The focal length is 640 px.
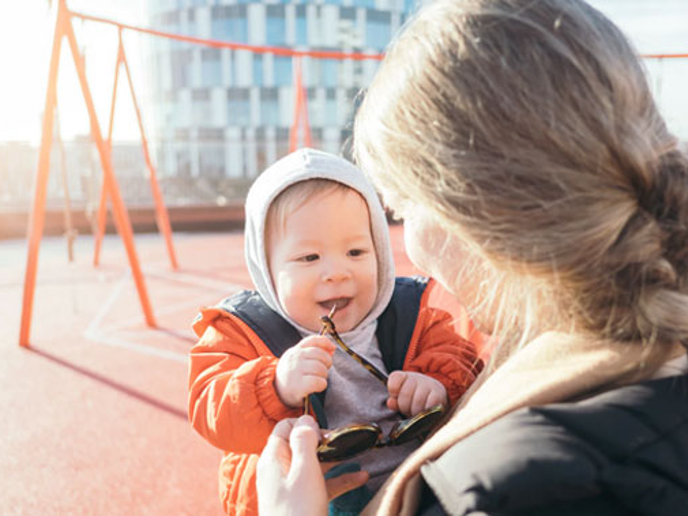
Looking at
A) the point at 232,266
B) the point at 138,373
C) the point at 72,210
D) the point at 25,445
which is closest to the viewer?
the point at 25,445

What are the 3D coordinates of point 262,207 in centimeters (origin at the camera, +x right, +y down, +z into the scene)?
(-16, -10, 124)

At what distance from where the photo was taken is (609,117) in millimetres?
640

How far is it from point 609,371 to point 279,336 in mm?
715

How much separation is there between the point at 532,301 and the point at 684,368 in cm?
17

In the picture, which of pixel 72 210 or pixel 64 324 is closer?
pixel 64 324

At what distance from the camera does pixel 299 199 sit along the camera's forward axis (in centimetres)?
123

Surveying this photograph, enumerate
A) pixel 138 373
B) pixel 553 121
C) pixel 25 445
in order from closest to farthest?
pixel 553 121
pixel 25 445
pixel 138 373

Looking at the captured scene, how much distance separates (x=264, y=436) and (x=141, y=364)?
213 centimetres

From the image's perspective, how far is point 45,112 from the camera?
306 centimetres

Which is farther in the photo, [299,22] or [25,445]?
[299,22]

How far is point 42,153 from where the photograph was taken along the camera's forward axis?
3.10 meters

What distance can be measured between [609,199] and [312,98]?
34047mm

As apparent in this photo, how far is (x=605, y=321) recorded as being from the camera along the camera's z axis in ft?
2.26

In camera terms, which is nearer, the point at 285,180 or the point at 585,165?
the point at 585,165

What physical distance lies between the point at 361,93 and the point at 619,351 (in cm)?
63

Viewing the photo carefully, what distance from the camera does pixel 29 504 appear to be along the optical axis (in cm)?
179

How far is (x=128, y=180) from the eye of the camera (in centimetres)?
1505

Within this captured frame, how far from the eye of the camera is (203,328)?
1.31 metres

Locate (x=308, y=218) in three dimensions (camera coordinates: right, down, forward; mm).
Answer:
(-67, -74, 1212)

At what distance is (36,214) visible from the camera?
310 cm

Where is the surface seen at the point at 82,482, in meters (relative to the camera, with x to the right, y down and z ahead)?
(-0.77, 0.66, 1.90)

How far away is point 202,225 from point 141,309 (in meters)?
6.72
